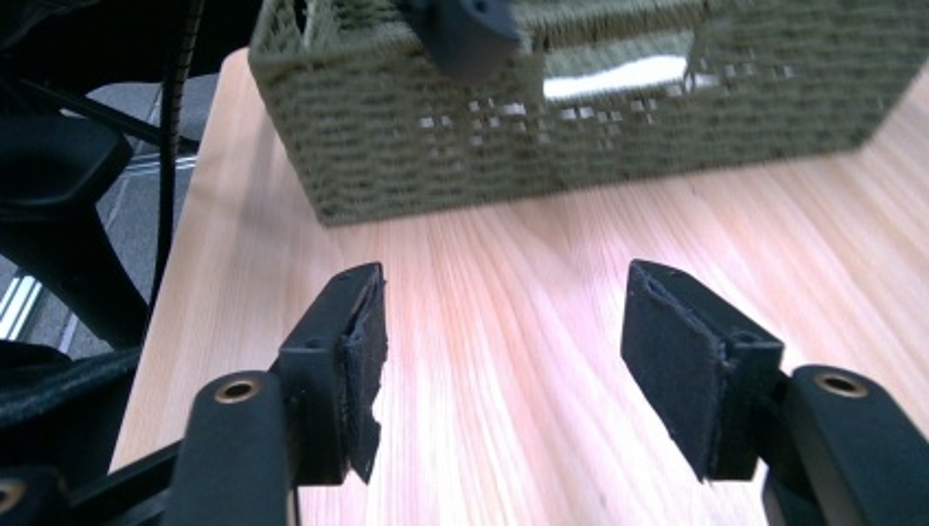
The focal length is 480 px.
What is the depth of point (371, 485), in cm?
22.2
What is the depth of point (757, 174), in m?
0.32
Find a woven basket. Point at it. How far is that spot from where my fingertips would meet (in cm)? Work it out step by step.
Where the fingertips would meet: at (501, 290), depth: about 11.2 cm
Woven basket: at (570, 121), depth: about 28.5 cm
Forward = object depth - fingertip depth = 28.5 - 11.2 = 17.3 cm
Right of the fingertips: about 5.5 cm
Down from the fingertips: about -9.1 cm
Distance = sqrt(forward^2 + right^2 + down^2) = sqrt(17.3^2 + 5.5^2 + (-9.1)^2) = 20.3 cm
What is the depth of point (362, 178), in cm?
29.5
